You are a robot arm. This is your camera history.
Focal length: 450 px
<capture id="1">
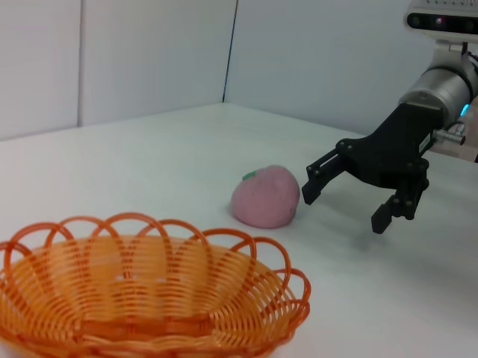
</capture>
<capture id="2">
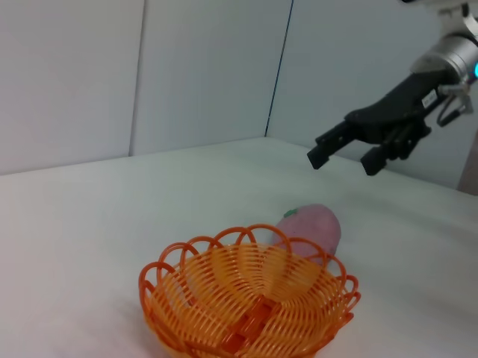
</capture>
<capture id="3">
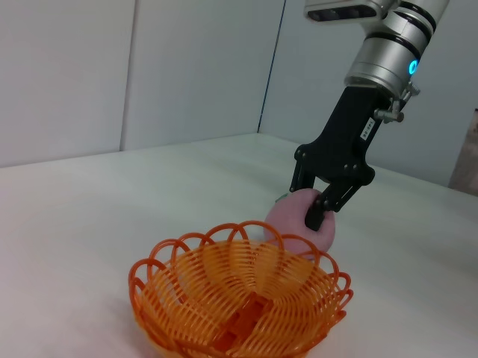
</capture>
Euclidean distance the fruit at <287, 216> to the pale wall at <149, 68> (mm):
319
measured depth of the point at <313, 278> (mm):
318
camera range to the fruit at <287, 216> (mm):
385
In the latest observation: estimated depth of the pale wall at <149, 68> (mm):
599
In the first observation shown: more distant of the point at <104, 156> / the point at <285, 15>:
point at <285, 15>
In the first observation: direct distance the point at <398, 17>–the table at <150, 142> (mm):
432
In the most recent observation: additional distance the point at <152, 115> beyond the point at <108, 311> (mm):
348
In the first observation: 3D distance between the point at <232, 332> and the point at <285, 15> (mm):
647
